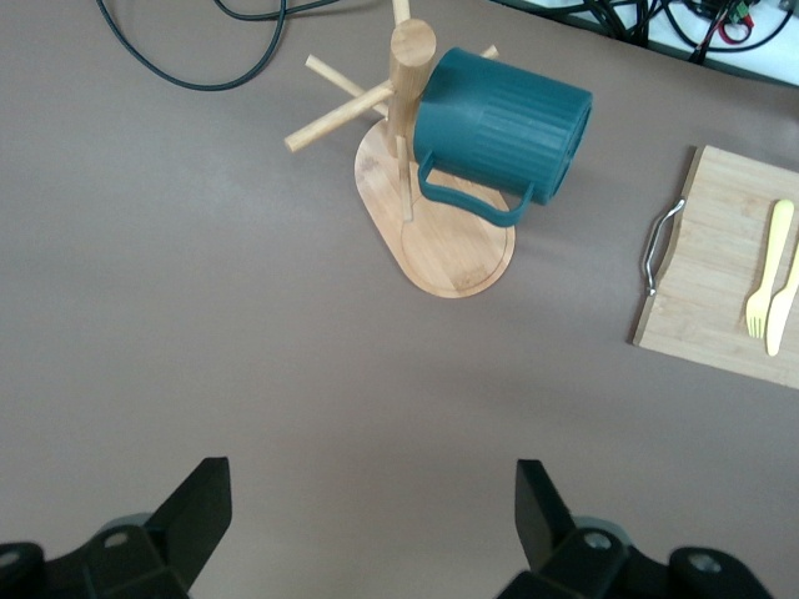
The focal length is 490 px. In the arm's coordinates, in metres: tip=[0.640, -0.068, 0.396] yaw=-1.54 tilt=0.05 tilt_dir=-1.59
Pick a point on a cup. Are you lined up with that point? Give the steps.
Cup: pixel (504, 124)
Going straight down, the gripper lands at: (377, 327)
Gap right in the image ≈ 0.084 m
Gap up in the image ≈ 0.159 m
Image right, in the arm's axes = (cos(yaw), sin(yaw)) = (cos(-1.54), sin(-1.54)) = (0.031, -1.000)
Image up, in the arm's axes = (-sin(yaw), cos(yaw)) = (1.000, 0.031)
Move = gap right · image right + gap up · image up = 0.084 · (0.031, -1.000) + 0.159 · (1.000, 0.031) = (0.162, -0.079) m
Target = tip + move = (0.640, -0.068) + (0.162, -0.079) = (0.802, -0.147) m
Distance to move = √(0.162² + (-0.079)²) = 0.180 m
Lined up (within 0.02 m)? 0.180 ≥ 0.02, so no
